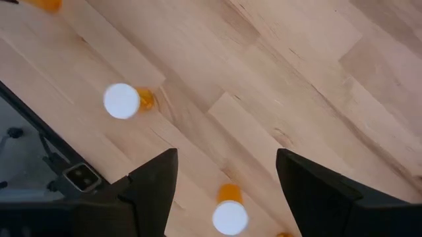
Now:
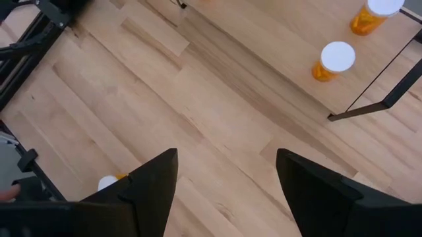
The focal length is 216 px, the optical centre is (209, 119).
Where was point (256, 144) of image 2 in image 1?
[335, 48]
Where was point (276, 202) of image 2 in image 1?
[352, 126]
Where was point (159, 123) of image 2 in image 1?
[191, 12]
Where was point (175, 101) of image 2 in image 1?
out of view
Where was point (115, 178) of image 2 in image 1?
[132, 87]
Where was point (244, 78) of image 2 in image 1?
out of view
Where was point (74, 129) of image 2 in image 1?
[49, 19]
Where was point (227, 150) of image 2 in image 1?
[292, 55]
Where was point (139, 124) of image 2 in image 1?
[158, 14]
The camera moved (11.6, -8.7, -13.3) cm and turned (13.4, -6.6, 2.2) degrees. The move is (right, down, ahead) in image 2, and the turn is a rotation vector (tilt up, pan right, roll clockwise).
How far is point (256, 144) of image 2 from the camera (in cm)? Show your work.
Match in image 1: (335, 48)
Lens distortion: small
With the camera's turn undone = (335, 48) rotated by (-13.4, 6.6, -2.2) degrees = (361, 92)
Parallax in x = 361 - 256 = 105 px
Pixels from centre = 361 - 209 = 152 px
Depth = (focal length · move right - pixels from centre · move ahead) / parallax = (216 · 11.6 - 152 · (-13.3)) / 105 = (2505.6 - (-2021.6)) / 105 = 4527.2 / 105 = 43.1 cm
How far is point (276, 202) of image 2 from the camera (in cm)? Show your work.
Match in image 1: (352, 126)
Lens distortion: small
With the camera's turn undone = (352, 126) rotated by (-13.4, 6.6, -2.2) degrees = (398, 174)
Parallax in x = 398 - 276 = 122 px
Pixels from centre = 398 - 209 = 189 px
Depth = (focal length · move right - pixels from centre · move ahead) / parallax = (216 · 11.6 - 189 · (-13.3)) / 122 = (2505.6 - (-2513.7)) / 122 = 5019.3 / 122 = 41.1 cm
